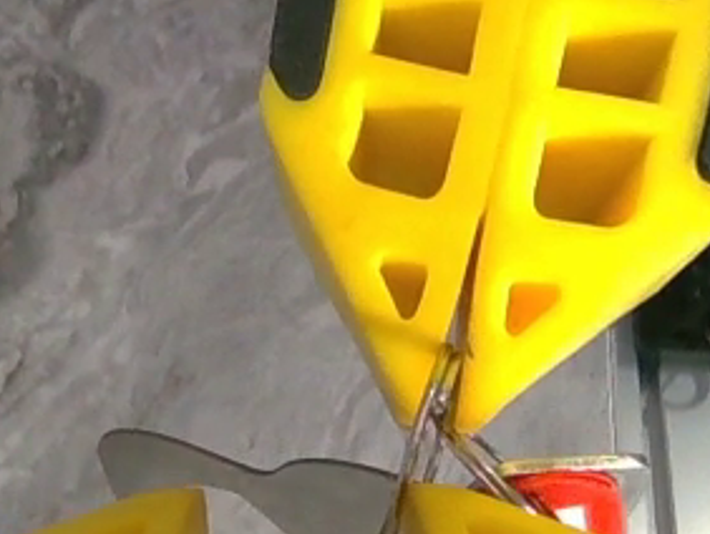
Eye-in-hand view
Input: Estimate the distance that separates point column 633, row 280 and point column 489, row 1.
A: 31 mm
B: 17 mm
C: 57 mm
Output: A
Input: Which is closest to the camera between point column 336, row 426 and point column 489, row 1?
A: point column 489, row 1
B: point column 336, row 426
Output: A
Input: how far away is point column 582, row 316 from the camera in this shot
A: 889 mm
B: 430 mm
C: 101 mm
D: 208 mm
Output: C
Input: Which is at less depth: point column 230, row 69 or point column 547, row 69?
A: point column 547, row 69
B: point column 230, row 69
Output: A
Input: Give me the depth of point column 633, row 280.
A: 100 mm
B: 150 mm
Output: A
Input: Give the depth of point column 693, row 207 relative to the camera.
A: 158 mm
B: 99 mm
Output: B
